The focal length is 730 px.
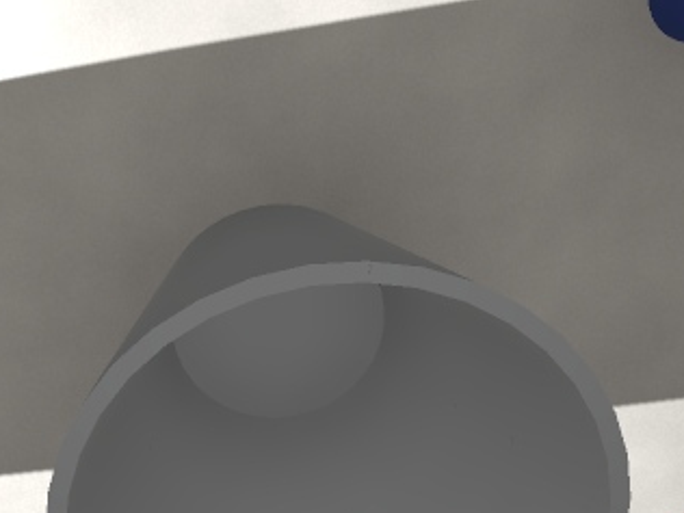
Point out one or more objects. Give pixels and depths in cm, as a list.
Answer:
- cup (332, 492): 17.3 cm

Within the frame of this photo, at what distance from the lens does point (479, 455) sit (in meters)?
0.152

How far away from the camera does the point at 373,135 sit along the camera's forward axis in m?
0.184

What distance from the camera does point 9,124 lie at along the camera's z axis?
16.5 centimetres

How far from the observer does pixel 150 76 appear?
0.169 meters

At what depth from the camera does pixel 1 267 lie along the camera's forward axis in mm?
175

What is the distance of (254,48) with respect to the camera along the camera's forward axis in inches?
6.76
